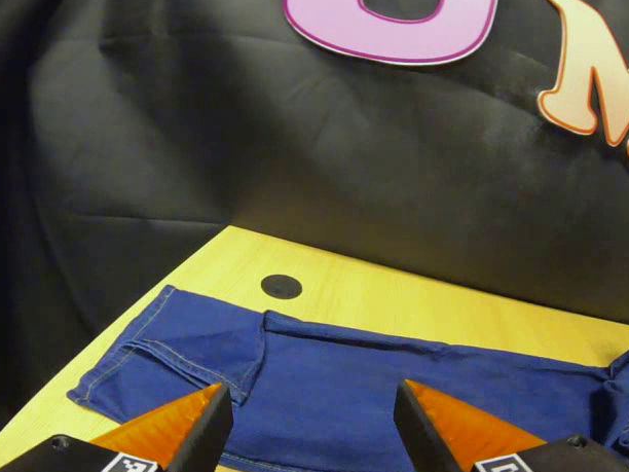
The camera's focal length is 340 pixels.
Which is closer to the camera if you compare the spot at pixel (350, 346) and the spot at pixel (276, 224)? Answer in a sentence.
Between the spot at pixel (350, 346) and the spot at pixel (276, 224), the one closer to the camera is the spot at pixel (350, 346).
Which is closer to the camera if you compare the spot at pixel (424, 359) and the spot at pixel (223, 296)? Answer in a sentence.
Between the spot at pixel (424, 359) and the spot at pixel (223, 296), the one closer to the camera is the spot at pixel (424, 359).
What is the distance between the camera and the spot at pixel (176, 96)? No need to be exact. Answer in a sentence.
Relative to the camera, the spot at pixel (176, 96) sits at a depth of 41cm.
